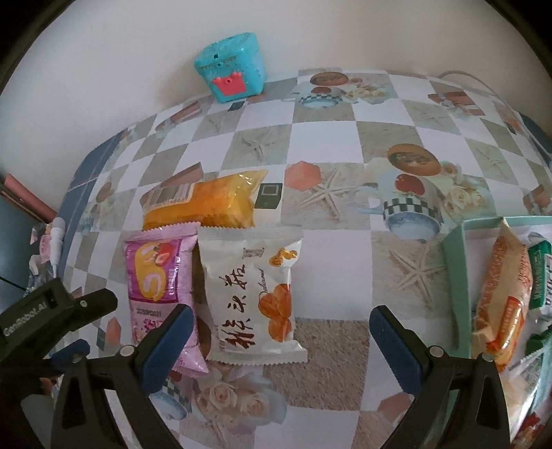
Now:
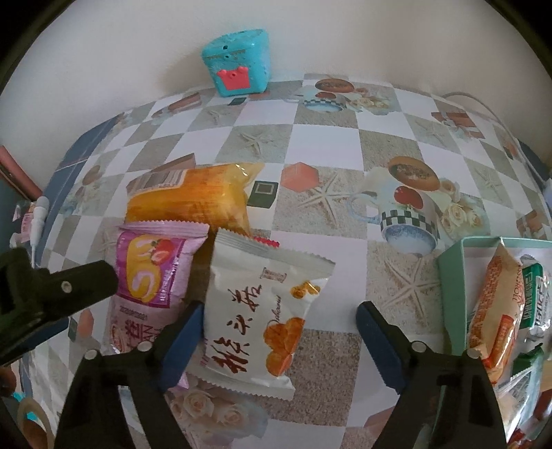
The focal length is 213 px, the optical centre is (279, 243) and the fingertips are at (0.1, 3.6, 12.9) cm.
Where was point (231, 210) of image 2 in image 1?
[239, 218]
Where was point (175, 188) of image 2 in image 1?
[185, 202]
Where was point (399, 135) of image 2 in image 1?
[397, 122]
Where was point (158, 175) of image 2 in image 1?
[169, 190]
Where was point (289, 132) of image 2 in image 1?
[289, 132]
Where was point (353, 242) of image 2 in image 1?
[357, 233]
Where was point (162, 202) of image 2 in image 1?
[175, 217]
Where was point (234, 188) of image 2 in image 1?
[239, 198]
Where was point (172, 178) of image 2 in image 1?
[182, 193]
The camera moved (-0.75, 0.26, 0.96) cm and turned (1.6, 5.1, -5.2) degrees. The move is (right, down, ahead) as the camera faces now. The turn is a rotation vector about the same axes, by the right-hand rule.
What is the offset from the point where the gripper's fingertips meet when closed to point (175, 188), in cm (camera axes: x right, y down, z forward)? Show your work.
In image 1: (185, 202)
Lens distortion: too large to triangulate
Depth by eye ≈ 11.7 cm
Right of the camera ≈ -6.5 cm
Down from the camera ≈ -3.4 cm
From the fingertips = (right, down, depth) − fingertips = (-6.5, -3.4, 11.7) − (0.1, 3.6, 12.9) = (-6.6, -7.0, -1.2) cm
Between the fingers? no
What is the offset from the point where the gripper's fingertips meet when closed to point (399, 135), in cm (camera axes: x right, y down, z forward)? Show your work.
In image 1: (397, 122)
Lens distortion: too large to triangulate
Depth by eye ≈ 17.4 cm
Right of the camera ≈ 12.4 cm
Down from the camera ≈ -11.2 cm
From the fingertips = (right, down, depth) − fingertips = (12.4, -11.2, 17.4) − (0.1, 3.6, 12.9) = (12.3, -14.8, 4.5) cm
Between the fingers? no
